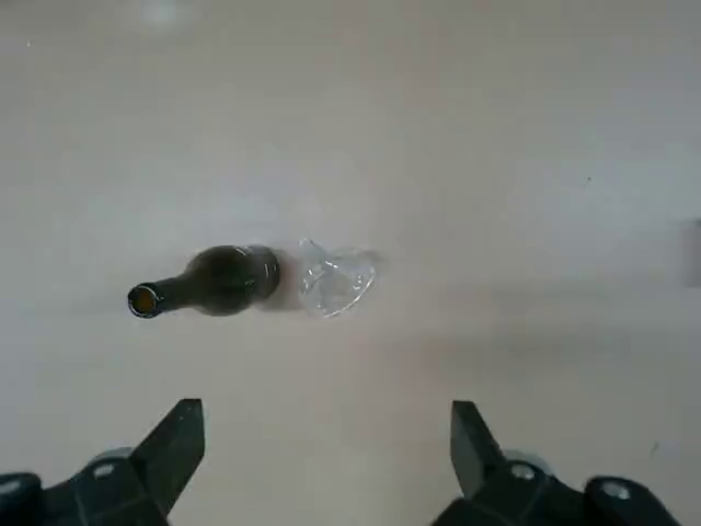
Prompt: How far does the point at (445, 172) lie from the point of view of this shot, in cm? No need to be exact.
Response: About 60 centimetres from the camera.

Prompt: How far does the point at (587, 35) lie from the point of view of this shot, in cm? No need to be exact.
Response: About 58 centimetres from the camera.

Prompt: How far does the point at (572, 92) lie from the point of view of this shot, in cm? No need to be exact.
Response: About 59 centimetres from the camera.

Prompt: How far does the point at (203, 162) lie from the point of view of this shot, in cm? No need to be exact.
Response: About 62 centimetres from the camera.

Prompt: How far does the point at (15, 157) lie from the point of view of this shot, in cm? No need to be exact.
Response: About 64 centimetres from the camera.

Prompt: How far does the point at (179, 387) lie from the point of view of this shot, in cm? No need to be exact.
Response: About 65 centimetres from the camera.

